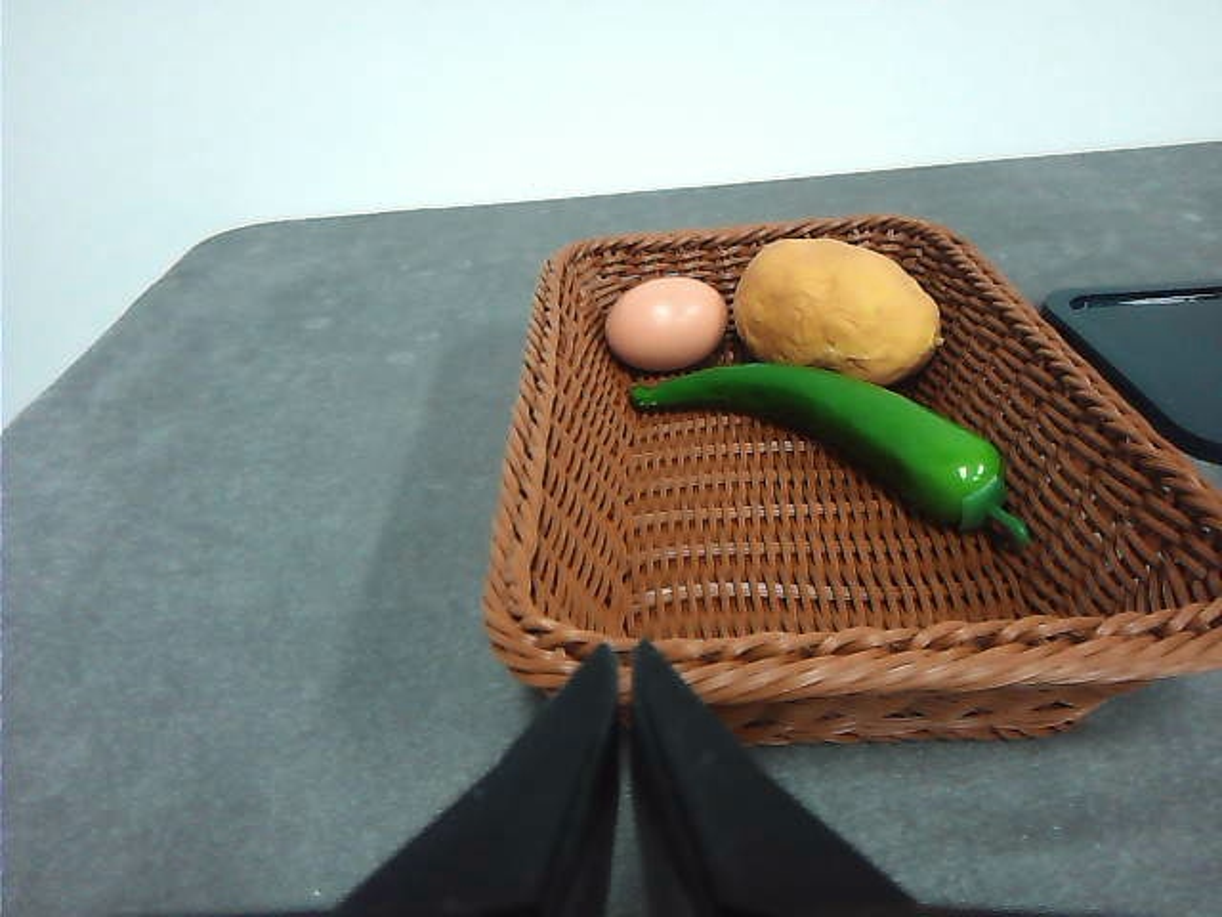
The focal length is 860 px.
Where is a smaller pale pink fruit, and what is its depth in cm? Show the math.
Position in the image: (669, 323)
Edge pixels: (606, 324), (726, 324)
Span in the image = 726 - 606 = 120 px
Physical span ~ 5.6 cm
Distance from the camera = focal length * physical span / span in the image = 860 * 5.6 / 120 = 40.1 cm
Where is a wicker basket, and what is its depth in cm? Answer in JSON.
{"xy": [571, 553], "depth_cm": 26.5}
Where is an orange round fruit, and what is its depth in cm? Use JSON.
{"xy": [835, 308], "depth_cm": 35.9}
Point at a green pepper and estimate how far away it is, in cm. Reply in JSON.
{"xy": [860, 425], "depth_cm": 32.0}
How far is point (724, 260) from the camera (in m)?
0.427
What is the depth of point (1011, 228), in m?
0.579
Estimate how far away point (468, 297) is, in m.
0.542
